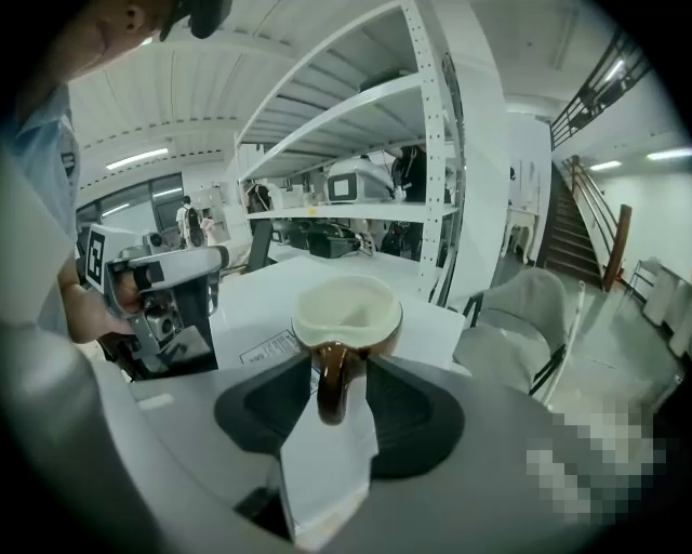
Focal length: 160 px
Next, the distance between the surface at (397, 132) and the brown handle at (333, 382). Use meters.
~1.12 meters
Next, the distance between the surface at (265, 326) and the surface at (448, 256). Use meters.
~1.02 meters
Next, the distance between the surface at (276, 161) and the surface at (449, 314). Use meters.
~1.46 meters
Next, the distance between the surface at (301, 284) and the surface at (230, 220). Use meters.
~4.81 meters
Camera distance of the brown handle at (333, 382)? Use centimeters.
Estimated at 10 centimeters.
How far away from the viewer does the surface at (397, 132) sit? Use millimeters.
727 millimeters or so.
